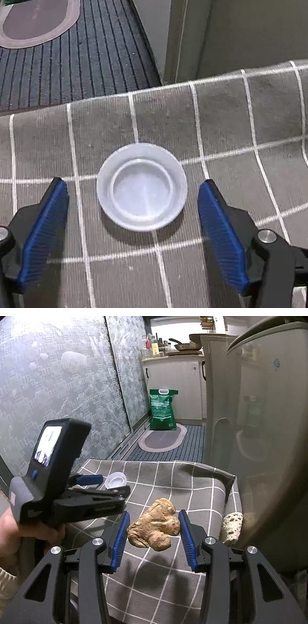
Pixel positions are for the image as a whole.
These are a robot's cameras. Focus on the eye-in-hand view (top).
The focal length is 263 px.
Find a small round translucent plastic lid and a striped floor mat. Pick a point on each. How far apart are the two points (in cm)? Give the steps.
Small round translucent plastic lid: pixel (141, 192), depth ≈ 11.9 cm
Striped floor mat: pixel (68, 47), depth ≈ 87.0 cm
Gap in the image plane ≈ 35.1 cm
Depth gap = 87.0 − 11.9 = 75.1 cm
Distance = √(gap in the image plane² + depth gap²) = √(35.1² + 75.1²) = 82.9 cm
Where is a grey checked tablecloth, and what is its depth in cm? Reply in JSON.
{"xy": [281, 133], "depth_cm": 13.1}
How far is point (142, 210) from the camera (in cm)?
11.6
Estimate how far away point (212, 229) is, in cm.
9.3
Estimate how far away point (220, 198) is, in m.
0.098
